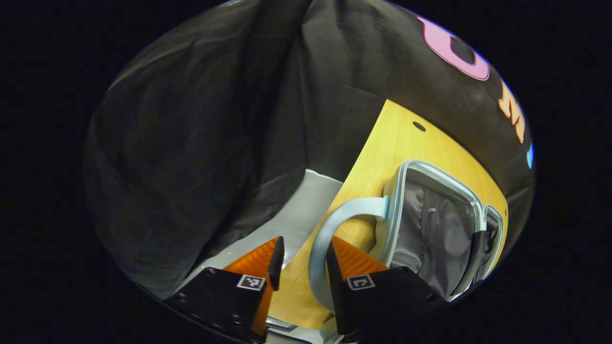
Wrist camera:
the counter at pixel (x=382, y=148) distance from lens (cm) ... 28
depth to the spot at pixel (x=431, y=225) (cm) ... 14
sensor-to-spot at pixel (x=276, y=209) distance (cm) ... 81
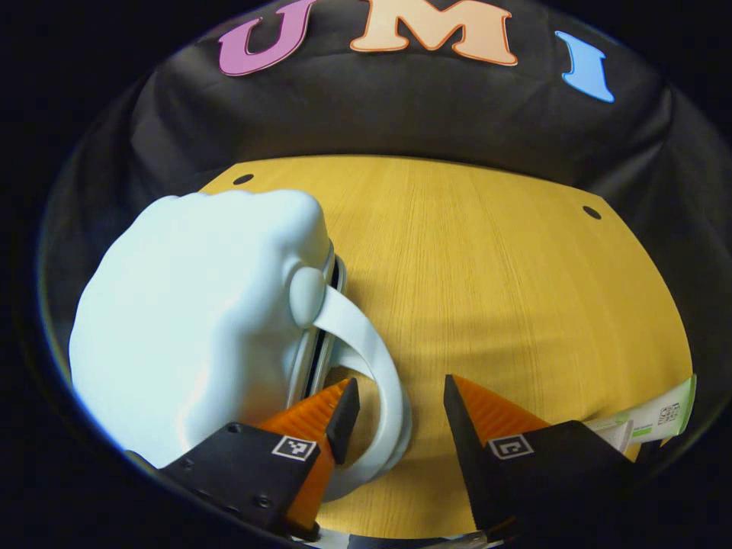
the tabletop at pixel (x=492, y=275) distance from lens (cm) ... 28
depth to the spot at pixel (x=563, y=412) (cm) ... 15
sensor-to-spot at pixel (x=428, y=361) distance (cm) ... 21
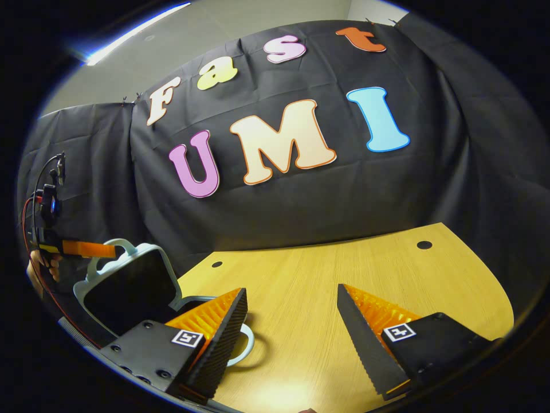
the spot at pixel (x=189, y=213) distance from lens (cm) ... 85
depth to the spot at pixel (x=239, y=223) (cm) ... 79
sensor-to-wooden table at pixel (x=357, y=269) distance (cm) ... 50
